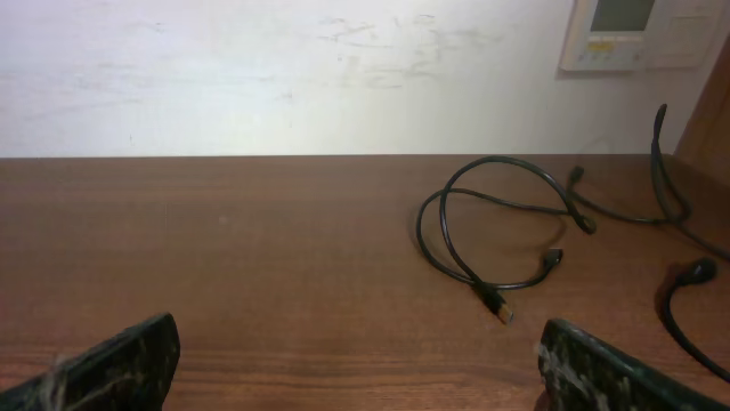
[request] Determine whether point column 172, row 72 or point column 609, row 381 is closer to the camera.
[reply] Point column 609, row 381.
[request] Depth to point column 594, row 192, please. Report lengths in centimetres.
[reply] Approximately 51.0 cm.
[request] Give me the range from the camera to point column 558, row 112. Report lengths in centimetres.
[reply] Approximately 59.0 cm.
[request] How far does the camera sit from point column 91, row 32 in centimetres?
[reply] Approximately 51.9 cm.
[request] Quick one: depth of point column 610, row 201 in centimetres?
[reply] Approximately 48.8 cm.
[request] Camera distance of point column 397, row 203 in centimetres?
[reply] Approximately 48.4 cm.
